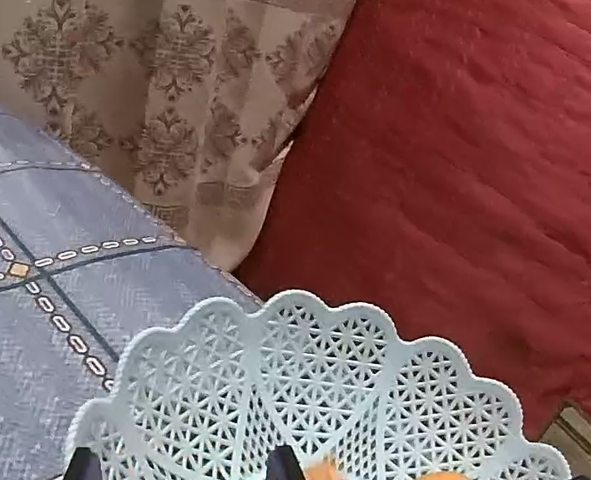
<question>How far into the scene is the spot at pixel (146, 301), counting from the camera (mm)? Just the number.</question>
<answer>277</answer>
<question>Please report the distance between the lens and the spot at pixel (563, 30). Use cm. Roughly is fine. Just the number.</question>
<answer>80</answer>
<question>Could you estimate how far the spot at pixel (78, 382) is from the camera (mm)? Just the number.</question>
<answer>212</answer>
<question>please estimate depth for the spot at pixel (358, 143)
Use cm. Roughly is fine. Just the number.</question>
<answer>104</answer>
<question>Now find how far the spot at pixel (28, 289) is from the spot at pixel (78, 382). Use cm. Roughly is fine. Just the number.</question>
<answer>7</answer>
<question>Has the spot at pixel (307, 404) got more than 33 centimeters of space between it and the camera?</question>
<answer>nope</answer>
